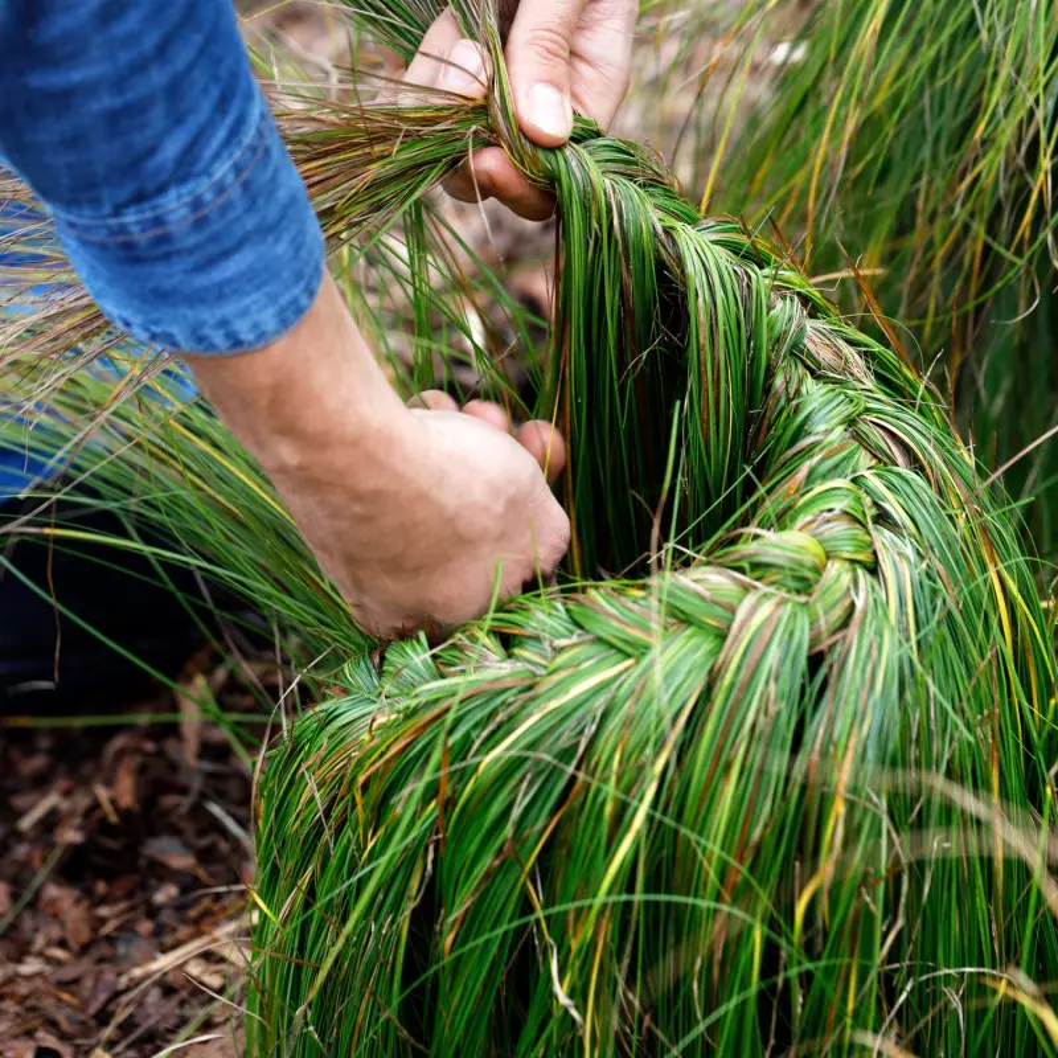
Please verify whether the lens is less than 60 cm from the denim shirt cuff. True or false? False
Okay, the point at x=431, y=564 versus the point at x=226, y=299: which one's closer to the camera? The point at x=226, y=299
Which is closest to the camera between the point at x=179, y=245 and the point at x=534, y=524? The point at x=179, y=245
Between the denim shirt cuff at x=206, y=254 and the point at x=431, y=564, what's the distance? Roughly 22 cm
